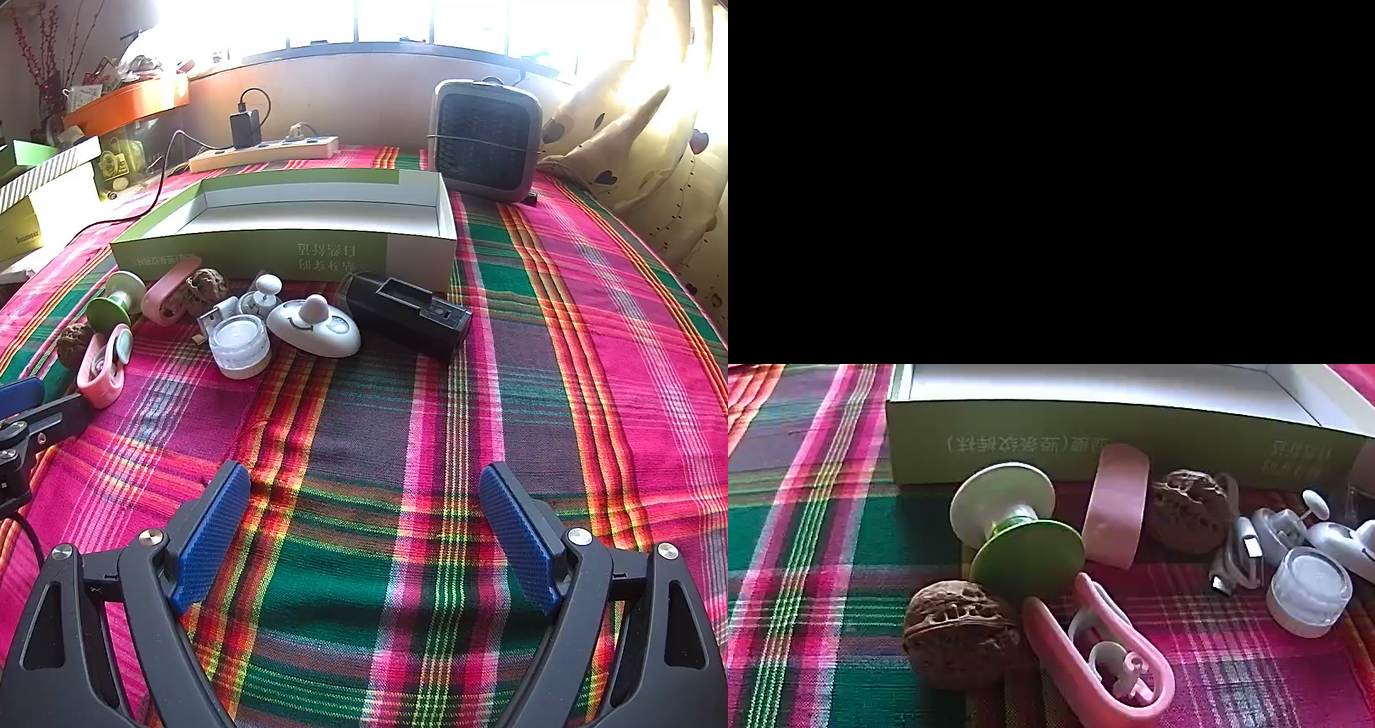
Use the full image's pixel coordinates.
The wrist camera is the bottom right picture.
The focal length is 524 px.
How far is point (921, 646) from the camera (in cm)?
12.5
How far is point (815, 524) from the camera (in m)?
0.181
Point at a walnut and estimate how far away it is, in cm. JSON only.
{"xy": [959, 634], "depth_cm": 12.4}
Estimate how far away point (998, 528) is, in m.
0.146
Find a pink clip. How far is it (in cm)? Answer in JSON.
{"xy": [1111, 668], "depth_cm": 12.8}
